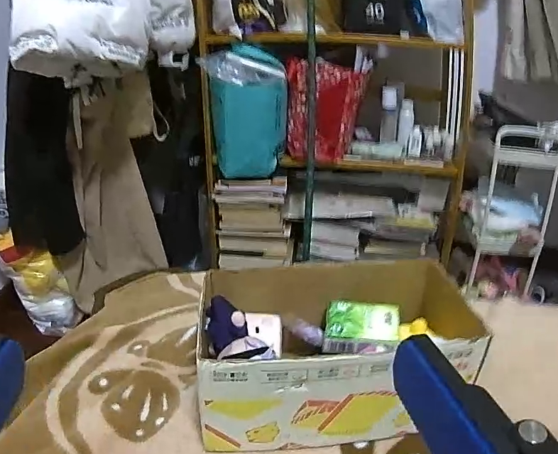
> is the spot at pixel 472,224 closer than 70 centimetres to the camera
No
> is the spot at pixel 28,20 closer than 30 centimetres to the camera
No
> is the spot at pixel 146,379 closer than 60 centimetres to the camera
Yes
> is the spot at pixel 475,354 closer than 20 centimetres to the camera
No
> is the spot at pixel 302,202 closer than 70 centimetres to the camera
No
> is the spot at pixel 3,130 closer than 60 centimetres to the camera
No
